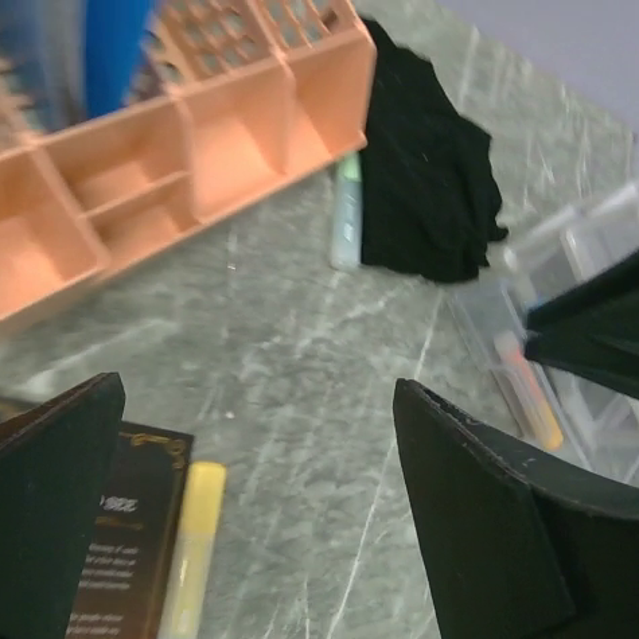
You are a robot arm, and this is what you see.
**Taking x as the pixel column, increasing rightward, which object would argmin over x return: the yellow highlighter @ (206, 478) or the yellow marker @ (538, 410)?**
The yellow highlighter

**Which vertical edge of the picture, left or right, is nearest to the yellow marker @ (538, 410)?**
Right

